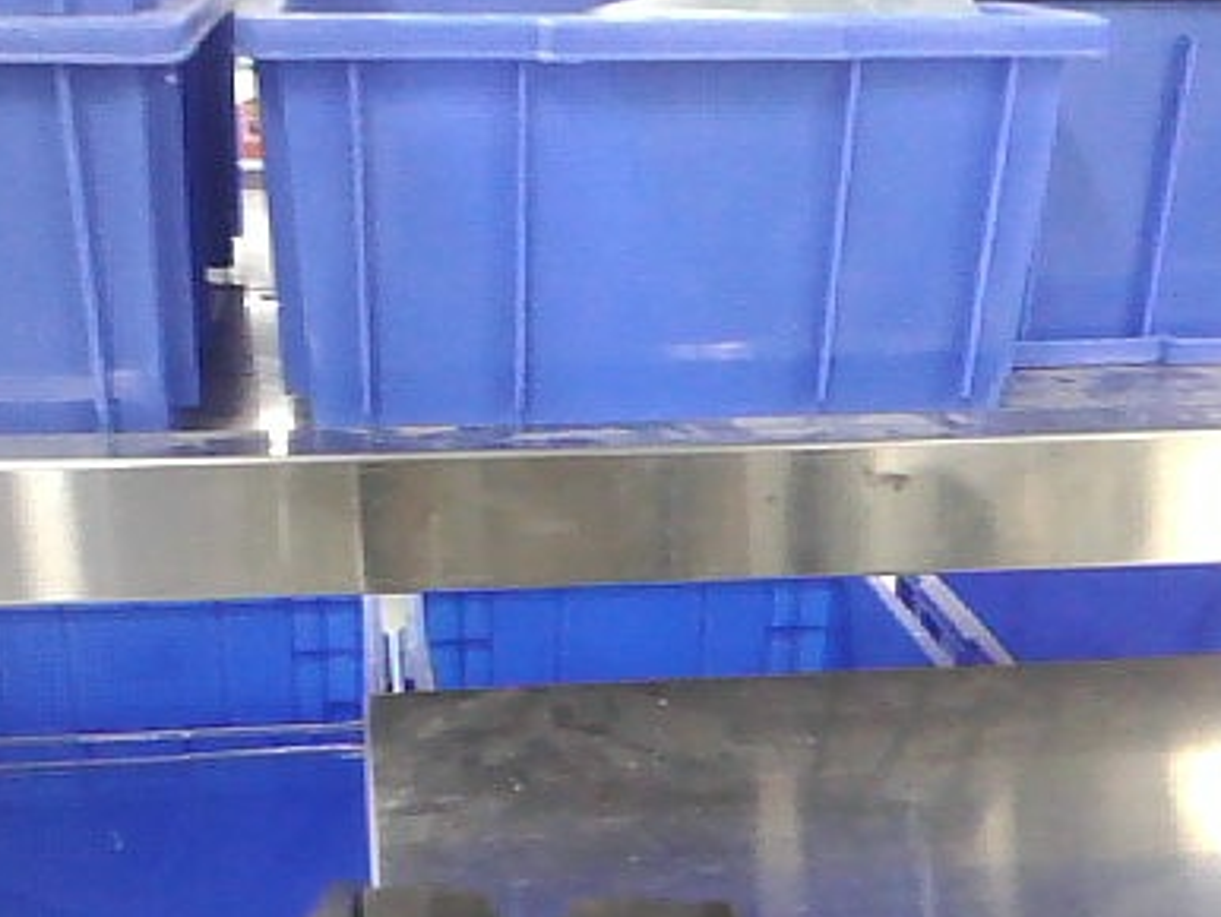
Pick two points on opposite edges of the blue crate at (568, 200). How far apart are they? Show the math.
Physical size ≈ 31.8 cm
Opposite edges: (270, 200), (1039, 200)
Size in the image = 1039 - 270 = 769 px
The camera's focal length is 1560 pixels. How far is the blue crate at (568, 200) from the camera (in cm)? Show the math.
Depth = focal length * physical size / size in the image = 1560 * 31.8 / 769 = 64.5 cm
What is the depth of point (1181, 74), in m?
0.73
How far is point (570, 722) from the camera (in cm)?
62.3
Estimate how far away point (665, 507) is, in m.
0.62
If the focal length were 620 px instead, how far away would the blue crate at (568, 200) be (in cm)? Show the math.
Depth = focal length * physical size / size in the image = 620 * 31.8 / 769 = 25.6 cm
